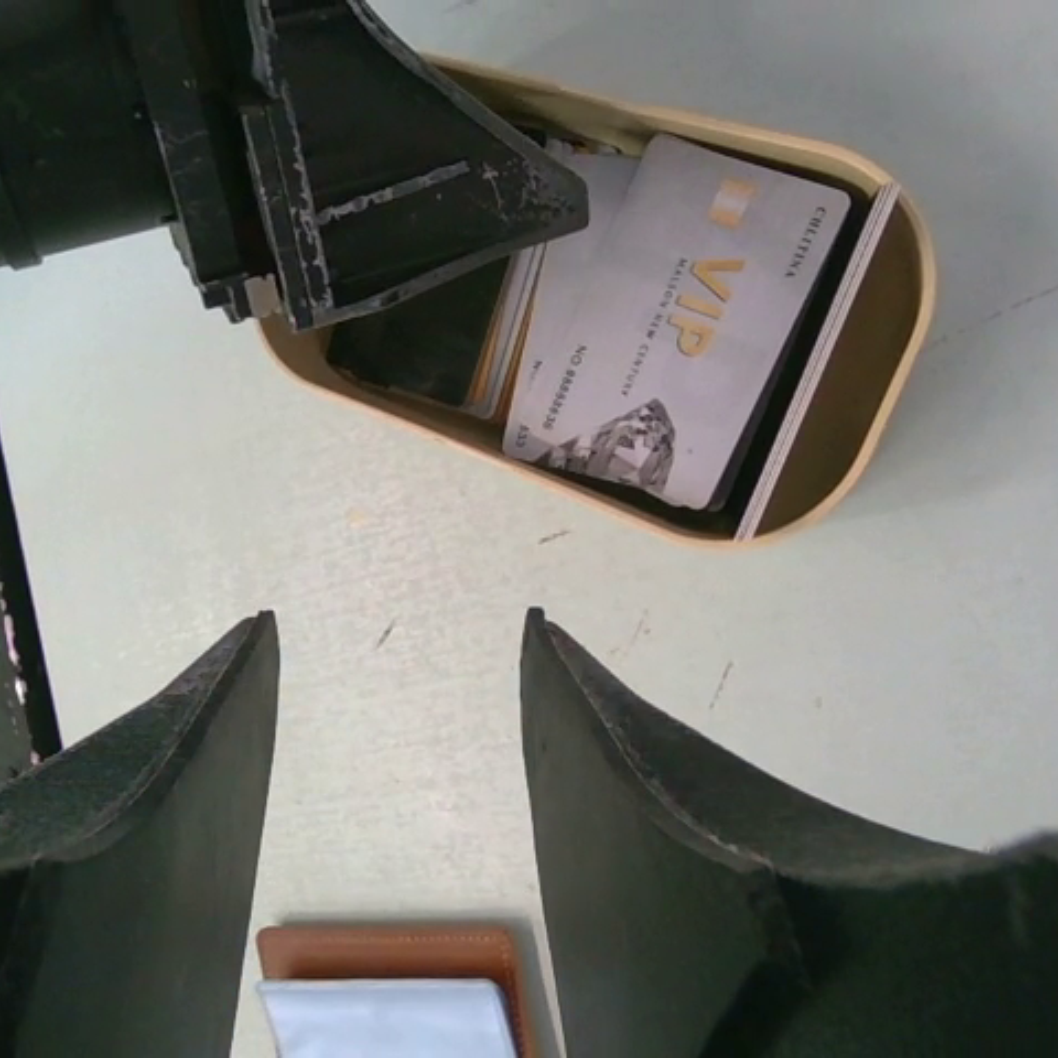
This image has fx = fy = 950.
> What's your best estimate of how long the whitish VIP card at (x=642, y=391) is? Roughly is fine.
9 centimetres
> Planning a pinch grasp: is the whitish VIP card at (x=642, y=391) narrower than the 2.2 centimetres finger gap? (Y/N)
N
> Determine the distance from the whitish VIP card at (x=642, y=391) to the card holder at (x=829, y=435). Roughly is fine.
5 centimetres
